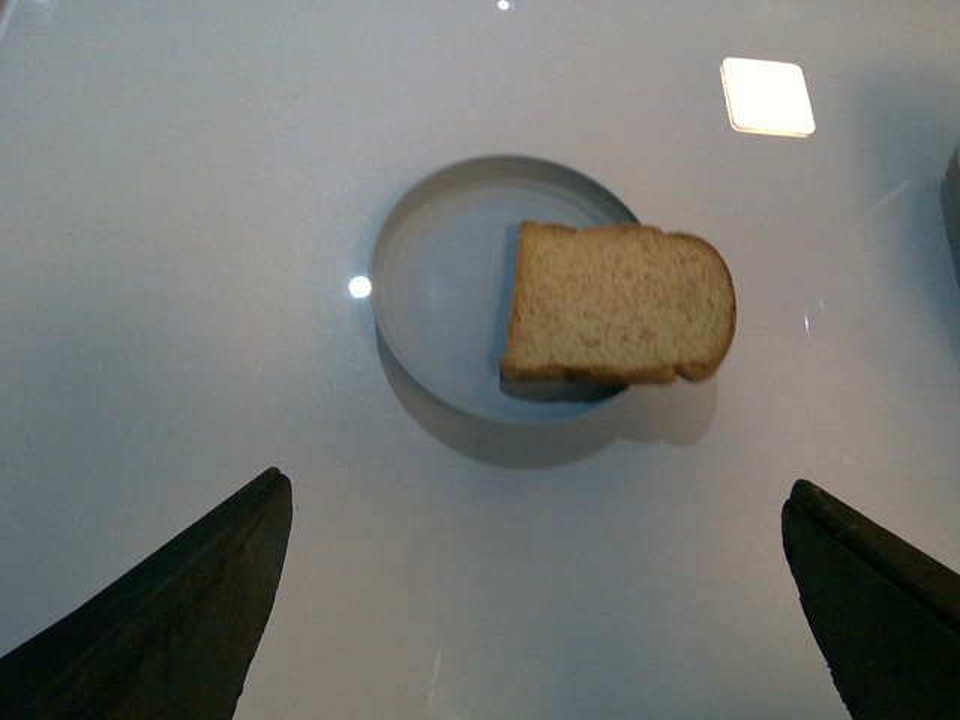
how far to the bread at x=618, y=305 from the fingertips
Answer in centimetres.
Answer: Roughly 28.9 centimetres
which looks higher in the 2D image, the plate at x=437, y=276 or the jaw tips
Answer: The plate at x=437, y=276
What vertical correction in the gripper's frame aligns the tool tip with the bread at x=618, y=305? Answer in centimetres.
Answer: Down by 8.3 centimetres
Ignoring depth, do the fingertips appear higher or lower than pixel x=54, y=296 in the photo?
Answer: Lower
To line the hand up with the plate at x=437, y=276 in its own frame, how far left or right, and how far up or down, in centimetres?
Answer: Left by 3.6 centimetres, down by 7.8 centimetres
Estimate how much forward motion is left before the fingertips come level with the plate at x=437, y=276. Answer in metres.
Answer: Roughly 0.301 metres
